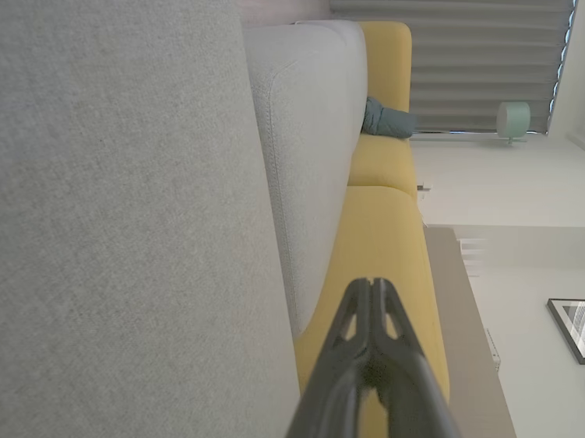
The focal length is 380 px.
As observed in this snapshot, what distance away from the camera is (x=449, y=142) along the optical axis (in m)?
3.340

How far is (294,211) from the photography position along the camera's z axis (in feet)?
2.262

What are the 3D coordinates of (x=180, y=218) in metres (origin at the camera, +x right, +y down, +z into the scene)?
(-0.066, 0.000, 0.250)

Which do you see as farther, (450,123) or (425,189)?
(450,123)

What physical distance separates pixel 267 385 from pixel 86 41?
330mm

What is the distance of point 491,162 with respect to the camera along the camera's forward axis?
9.296 feet

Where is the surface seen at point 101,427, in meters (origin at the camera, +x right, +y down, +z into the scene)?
(-0.088, 0.097, 0.184)

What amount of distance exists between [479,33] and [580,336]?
2816 millimetres

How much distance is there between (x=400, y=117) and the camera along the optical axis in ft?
8.114

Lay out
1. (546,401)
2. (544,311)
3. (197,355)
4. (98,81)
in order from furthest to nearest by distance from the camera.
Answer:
1. (544,311)
2. (546,401)
3. (197,355)
4. (98,81)

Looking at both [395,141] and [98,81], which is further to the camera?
[395,141]

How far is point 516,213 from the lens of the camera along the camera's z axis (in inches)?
79.94

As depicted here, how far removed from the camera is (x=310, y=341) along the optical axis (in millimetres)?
868

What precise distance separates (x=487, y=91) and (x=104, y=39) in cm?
389.9

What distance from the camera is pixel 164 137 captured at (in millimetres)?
239

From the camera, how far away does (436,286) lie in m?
1.514

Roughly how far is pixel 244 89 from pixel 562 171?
3016 millimetres

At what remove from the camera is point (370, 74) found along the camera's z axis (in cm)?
267.9

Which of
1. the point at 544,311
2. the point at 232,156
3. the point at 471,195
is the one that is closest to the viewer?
the point at 232,156

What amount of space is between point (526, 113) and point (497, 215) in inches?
58.80

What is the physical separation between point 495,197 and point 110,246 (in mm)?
2468

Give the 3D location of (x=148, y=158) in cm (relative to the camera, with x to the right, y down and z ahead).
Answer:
(-7.4, -3.1, 22.2)

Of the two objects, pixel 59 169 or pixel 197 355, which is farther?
pixel 197 355
